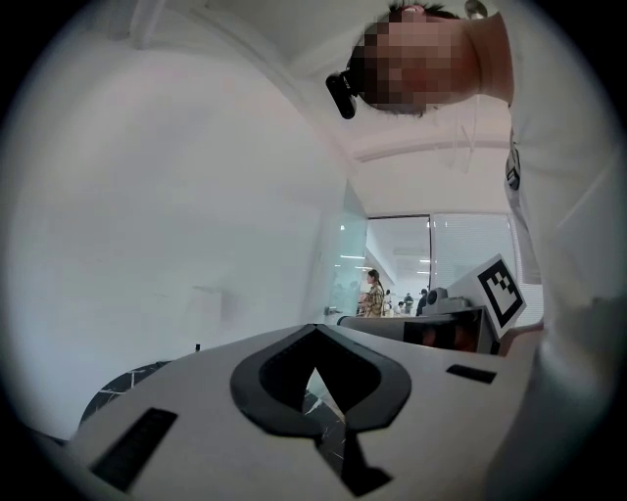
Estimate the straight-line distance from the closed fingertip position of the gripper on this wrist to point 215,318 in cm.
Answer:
54.6

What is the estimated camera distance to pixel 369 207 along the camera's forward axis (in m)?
2.082

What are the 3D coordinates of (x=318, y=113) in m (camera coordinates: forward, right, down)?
(1.549, 0.063, -1.831)

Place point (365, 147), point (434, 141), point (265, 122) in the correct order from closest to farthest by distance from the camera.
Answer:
point (265, 122) → point (434, 141) → point (365, 147)

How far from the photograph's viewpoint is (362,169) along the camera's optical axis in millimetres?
2318

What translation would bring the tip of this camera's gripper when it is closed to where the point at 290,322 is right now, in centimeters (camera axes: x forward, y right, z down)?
(88.0, -17.7, 46.2)

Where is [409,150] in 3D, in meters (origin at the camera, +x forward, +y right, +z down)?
(1.837, 1.506, -1.604)

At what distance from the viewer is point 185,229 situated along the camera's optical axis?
0.495 m

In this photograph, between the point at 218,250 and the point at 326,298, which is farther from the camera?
the point at 326,298

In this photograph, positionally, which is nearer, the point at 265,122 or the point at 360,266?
the point at 265,122

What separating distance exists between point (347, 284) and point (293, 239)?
2.984 feet

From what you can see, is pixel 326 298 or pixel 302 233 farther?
pixel 326 298

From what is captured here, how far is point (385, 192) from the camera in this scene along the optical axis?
2.000m

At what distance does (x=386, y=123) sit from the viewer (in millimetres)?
1702

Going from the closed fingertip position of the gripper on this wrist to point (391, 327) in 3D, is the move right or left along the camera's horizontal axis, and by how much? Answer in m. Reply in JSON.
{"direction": "right", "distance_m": 0.059}

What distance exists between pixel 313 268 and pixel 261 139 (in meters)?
0.989

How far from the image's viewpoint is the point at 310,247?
114.1 centimetres

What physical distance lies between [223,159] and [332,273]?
1213 mm

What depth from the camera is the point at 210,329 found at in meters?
0.431

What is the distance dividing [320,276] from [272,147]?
1041 millimetres

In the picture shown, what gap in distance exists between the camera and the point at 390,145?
1932 mm

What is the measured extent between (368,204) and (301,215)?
146.1cm

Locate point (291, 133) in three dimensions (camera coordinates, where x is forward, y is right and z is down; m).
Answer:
(0.925, -0.169, -0.879)

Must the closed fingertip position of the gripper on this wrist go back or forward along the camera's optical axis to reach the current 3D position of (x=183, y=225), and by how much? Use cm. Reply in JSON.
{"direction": "forward", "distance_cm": 37.8}

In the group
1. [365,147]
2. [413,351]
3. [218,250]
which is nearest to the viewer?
[413,351]

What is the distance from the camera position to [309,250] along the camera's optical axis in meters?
1.132

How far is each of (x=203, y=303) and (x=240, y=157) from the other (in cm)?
72.5
